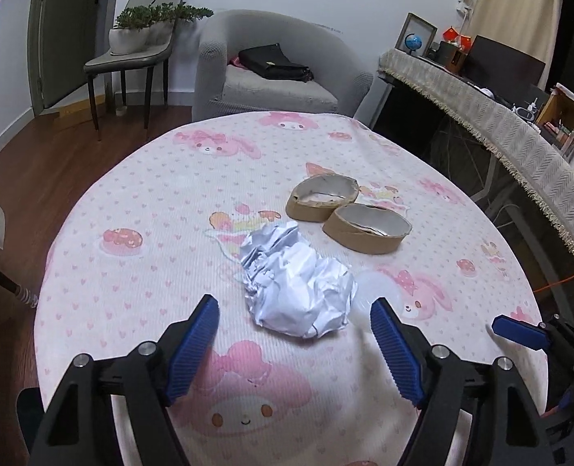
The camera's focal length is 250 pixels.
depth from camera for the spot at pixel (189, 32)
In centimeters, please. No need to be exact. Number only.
102
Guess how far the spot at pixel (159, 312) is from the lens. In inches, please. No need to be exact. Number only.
4
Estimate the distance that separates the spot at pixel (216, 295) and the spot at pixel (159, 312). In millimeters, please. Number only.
33
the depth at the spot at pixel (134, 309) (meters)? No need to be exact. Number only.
0.11
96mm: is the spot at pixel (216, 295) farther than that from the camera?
yes
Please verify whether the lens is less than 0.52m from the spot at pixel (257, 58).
no
